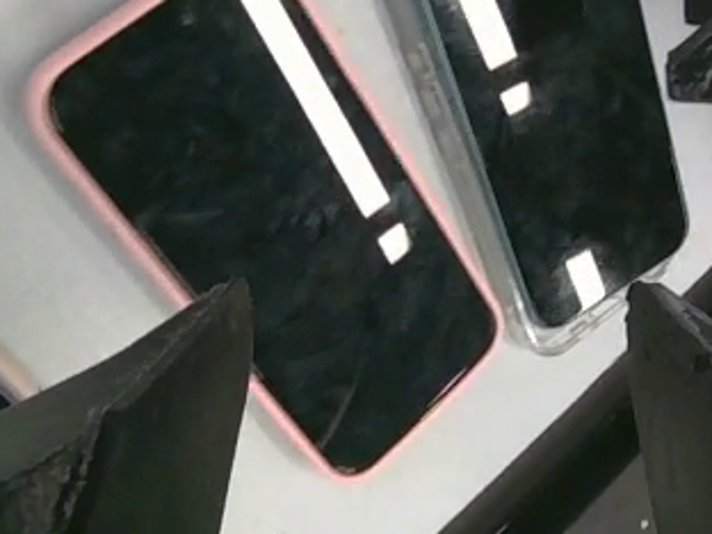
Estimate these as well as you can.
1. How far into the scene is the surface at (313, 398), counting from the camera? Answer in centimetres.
about 26.0 cm
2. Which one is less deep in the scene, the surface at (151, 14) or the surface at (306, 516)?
the surface at (151, 14)
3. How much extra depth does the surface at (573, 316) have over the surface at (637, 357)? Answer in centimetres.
about 16.6 cm
